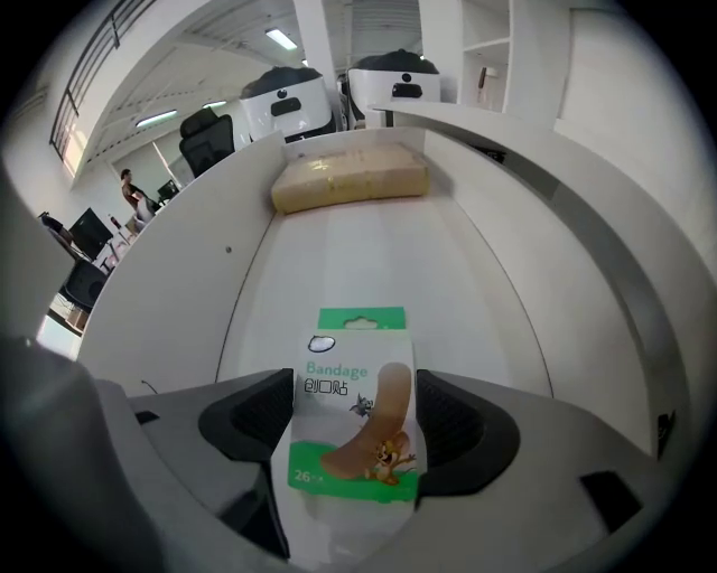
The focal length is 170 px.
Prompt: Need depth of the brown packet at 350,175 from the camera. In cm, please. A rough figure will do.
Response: 20 cm.

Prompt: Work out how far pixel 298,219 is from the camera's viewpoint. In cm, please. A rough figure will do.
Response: 23 cm.

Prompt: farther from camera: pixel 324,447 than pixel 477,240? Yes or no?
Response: No.

